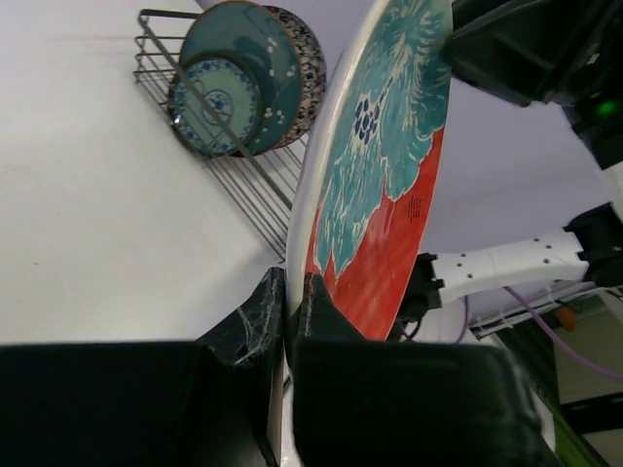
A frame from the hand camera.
more distant: the point at [549, 276] or the point at [609, 185]: The point at [549, 276]
depth reading for the point at [608, 264]: 19.1 inches
the point at [99, 212] to the point at [549, 276] straight line: 23.1 inches
the point at [78, 180] to the point at [236, 451] straight line: 18.6 inches
shallower of the point at [363, 320] and the point at [99, 212]: The point at [363, 320]
estimated depth of the point at [236, 451]: 2.4 inches
viewer distance to the point at [78, 180]: 17.4 inches
